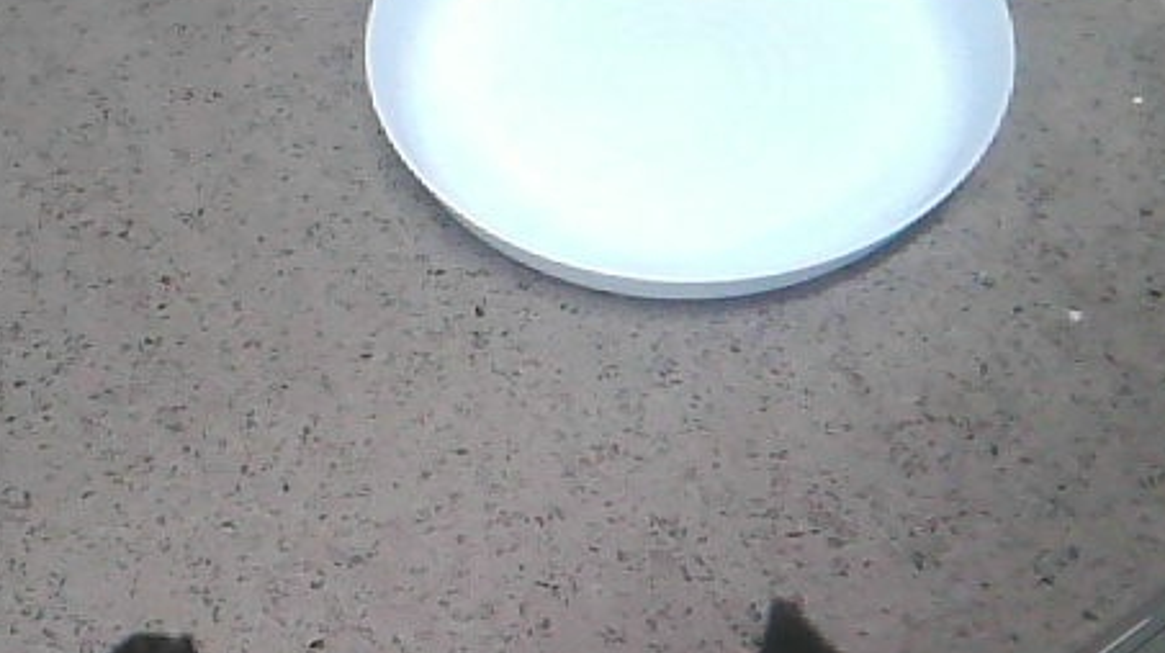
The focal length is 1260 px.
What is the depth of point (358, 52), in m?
0.396
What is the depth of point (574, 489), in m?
0.312
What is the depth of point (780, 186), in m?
0.351
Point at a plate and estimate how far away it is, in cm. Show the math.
Position in the image: (675, 86)
Edges: (371, 88), (1009, 88)
Size in pixels = 1009 − 371 = 638 px
True size ≈ 17.7 cm
Distance = focal length × true size / size in pixels = 1260 × 17.7 / 638 = 35.0 cm
